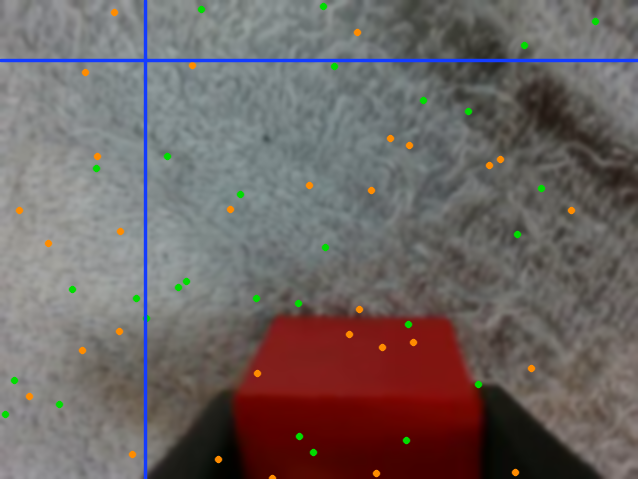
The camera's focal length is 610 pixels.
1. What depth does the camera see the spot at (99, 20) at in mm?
It's 124 millimetres away.
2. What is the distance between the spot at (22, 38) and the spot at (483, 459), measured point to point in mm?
Just about 121 millimetres.
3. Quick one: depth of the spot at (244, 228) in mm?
Its depth is about 132 millimetres.
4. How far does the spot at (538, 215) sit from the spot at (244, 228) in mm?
They're about 61 millimetres apart.
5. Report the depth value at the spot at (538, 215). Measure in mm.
Around 124 millimetres.
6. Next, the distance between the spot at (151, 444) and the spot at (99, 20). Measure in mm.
My estimate is 96 millimetres.
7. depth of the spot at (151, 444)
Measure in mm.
Approximately 146 millimetres.
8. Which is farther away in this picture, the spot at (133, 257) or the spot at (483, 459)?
That would be the spot at (133, 257).
